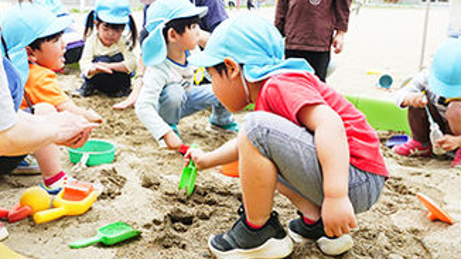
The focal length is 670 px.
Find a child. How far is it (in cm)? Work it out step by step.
Pixel: (286, 146)
Edges: (241, 16), (328, 254)
Size in pixels = √((328 - 241)² + (254 - 16)²) = 253 px
Physical size ≈ 52.3 cm
Depth = focal length × physical size / size in pixels = 670 × 52.3 / 253 = 138.5 cm
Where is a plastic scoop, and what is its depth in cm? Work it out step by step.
Pixel: (108, 235)
Edges: (68, 245), (139, 231)
Size in pixels = √((139 - 68)² + (245 - 231)²) = 72 px
Physical size ≈ 16.2 cm
Depth = focal length × physical size / size in pixels = 670 × 16.2 / 72 = 150.8 cm
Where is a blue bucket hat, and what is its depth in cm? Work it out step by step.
Pixel: (249, 48)
Edges: (208, 40), (310, 65)
Size in pixels = √((310 - 208)² + (65 - 40)²) = 105 px
Physical size ≈ 22.5 cm
Depth = focal length × physical size / size in pixels = 670 × 22.5 / 105 = 143.6 cm
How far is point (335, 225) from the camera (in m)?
1.295
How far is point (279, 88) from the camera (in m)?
1.363
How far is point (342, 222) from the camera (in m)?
1.293
